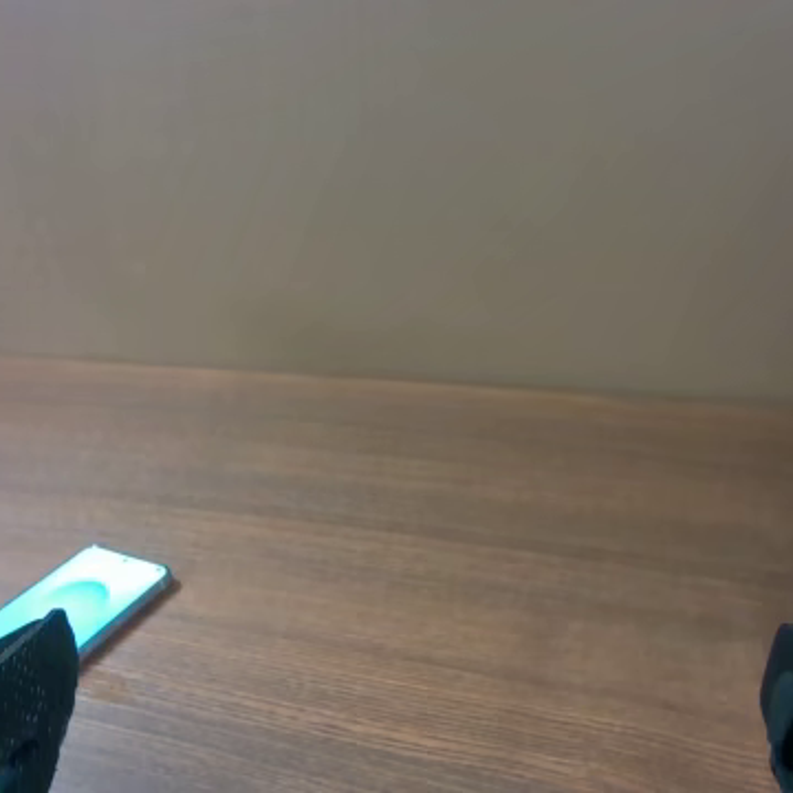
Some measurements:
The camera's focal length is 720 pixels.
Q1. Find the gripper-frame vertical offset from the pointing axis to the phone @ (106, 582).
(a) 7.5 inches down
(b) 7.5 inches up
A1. (a)

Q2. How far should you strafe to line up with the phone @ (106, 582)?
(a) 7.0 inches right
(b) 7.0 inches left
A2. (b)

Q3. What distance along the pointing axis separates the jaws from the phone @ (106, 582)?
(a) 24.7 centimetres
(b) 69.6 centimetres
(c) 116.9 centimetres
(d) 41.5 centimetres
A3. (a)

